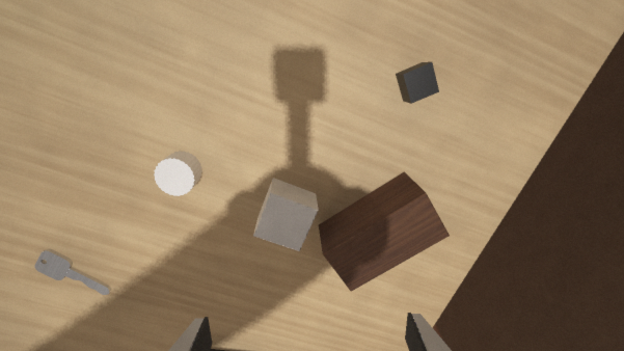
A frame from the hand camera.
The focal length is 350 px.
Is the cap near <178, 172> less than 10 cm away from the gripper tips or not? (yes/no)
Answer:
No.
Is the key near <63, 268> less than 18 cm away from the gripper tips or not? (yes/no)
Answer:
No.
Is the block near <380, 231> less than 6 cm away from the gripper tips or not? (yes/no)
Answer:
No.
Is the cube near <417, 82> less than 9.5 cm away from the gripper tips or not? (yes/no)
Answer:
No.
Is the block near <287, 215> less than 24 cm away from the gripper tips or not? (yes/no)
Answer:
Yes.
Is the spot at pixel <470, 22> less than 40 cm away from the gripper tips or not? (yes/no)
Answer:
Yes.
